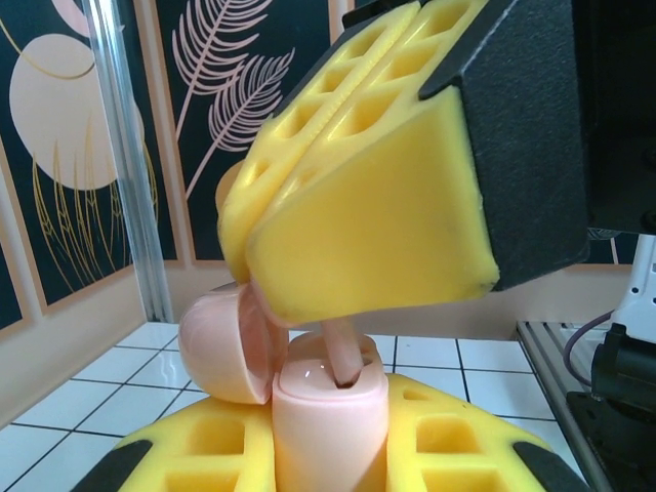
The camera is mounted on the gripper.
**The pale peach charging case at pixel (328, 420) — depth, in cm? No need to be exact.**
6 centimetres or so.

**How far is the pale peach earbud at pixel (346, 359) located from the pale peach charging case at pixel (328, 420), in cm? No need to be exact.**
approx 1 centimetre

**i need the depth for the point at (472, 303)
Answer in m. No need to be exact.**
Estimated at 0.74 metres.

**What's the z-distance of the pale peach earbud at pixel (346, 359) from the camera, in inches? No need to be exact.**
It's roughly 3 inches from the lens.

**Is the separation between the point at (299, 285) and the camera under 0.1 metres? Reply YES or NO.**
YES

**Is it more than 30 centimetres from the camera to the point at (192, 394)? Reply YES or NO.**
YES

